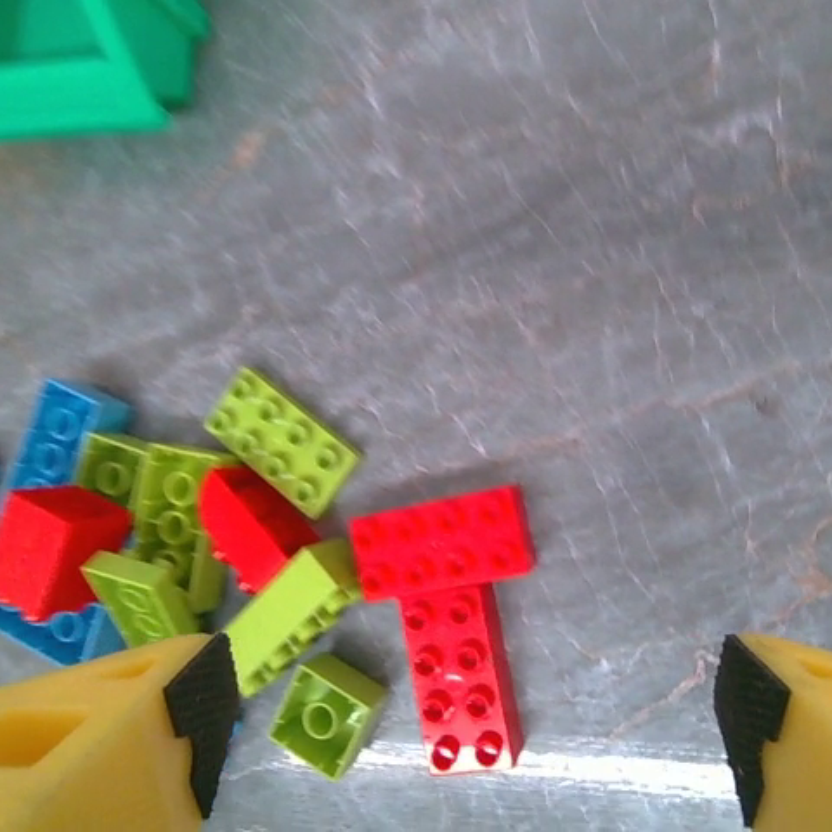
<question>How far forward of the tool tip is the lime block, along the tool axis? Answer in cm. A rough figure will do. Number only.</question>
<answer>12</answer>
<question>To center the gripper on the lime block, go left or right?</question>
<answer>left</answer>
